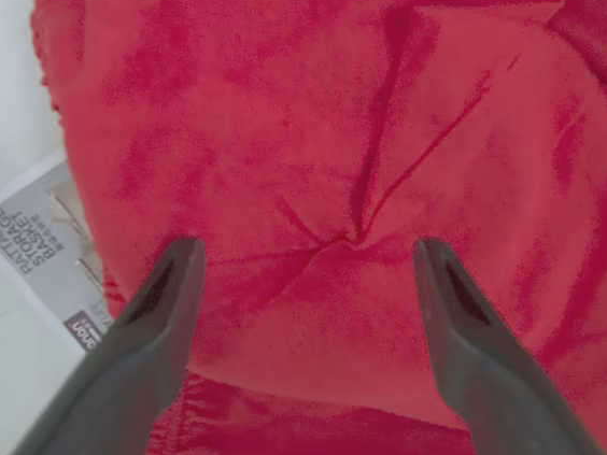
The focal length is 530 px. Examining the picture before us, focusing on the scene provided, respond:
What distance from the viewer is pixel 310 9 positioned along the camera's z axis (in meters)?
0.120

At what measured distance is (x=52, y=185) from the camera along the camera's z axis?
0.137m

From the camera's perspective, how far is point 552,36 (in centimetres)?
12.4

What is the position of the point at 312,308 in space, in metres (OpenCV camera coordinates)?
(0.002, 0.019, 0.120)

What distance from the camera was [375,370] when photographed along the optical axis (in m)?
0.120

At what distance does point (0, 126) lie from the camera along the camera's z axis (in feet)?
0.427

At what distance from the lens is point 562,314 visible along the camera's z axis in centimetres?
13.0

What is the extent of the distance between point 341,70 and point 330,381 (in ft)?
0.237

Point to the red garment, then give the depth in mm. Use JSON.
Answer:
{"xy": [379, 70], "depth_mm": 122}

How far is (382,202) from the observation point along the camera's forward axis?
0.123m

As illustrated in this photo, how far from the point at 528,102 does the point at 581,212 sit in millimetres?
30

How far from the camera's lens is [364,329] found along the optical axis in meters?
0.120

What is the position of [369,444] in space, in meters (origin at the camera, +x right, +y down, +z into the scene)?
(0.017, 0.056, 0.135)

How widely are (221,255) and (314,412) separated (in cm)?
5.1

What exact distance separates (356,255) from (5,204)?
92 millimetres
